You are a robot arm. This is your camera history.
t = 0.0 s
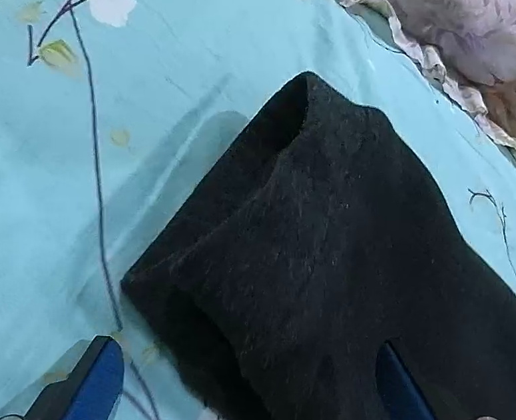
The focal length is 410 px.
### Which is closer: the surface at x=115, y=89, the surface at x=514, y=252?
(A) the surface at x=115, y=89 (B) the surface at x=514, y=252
(A)

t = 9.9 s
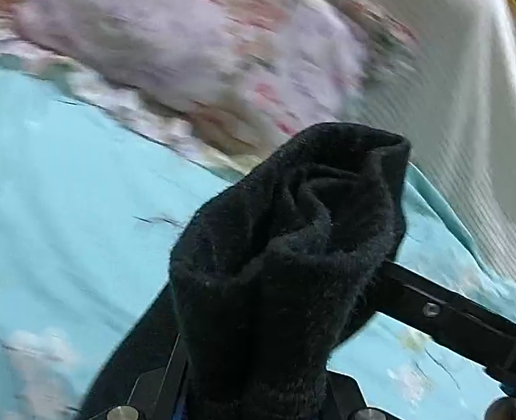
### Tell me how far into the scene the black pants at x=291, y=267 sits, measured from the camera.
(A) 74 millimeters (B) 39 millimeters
(A)

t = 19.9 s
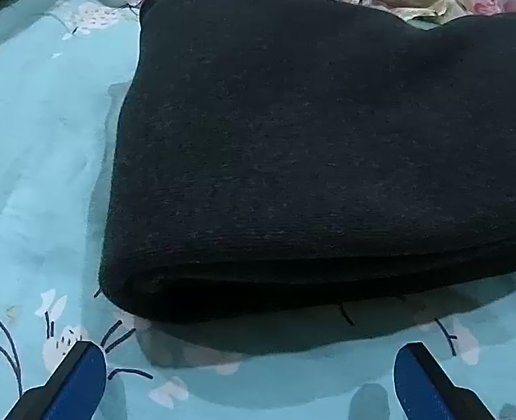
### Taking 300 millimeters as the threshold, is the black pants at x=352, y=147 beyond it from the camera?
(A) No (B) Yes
(A)

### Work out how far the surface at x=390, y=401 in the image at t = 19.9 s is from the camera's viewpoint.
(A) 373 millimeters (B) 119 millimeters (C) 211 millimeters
(B)

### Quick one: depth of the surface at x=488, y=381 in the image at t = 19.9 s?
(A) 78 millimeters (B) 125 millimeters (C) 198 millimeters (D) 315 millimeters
(B)

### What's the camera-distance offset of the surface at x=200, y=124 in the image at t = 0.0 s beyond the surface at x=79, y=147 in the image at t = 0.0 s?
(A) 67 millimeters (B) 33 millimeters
(B)

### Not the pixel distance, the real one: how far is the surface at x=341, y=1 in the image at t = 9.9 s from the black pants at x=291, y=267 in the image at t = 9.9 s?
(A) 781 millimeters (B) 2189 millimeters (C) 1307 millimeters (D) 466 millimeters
(D)

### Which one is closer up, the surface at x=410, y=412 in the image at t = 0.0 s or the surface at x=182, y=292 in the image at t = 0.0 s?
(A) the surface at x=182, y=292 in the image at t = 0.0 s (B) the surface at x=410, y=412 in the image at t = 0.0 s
(B)

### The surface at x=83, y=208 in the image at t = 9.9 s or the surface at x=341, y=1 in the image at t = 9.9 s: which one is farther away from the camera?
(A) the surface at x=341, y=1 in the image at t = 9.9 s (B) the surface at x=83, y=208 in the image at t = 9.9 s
(A)

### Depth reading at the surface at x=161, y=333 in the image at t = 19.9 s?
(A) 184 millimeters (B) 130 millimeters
(B)

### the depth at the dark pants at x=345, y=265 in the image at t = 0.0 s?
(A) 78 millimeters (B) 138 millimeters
(B)

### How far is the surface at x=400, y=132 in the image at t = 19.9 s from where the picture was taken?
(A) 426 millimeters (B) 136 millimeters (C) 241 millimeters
(B)

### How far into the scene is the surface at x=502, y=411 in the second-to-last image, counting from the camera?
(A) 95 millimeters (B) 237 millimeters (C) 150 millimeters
(C)

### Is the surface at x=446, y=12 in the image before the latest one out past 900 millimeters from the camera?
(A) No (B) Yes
(A)

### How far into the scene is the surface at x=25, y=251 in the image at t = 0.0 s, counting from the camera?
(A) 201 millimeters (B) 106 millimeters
(B)

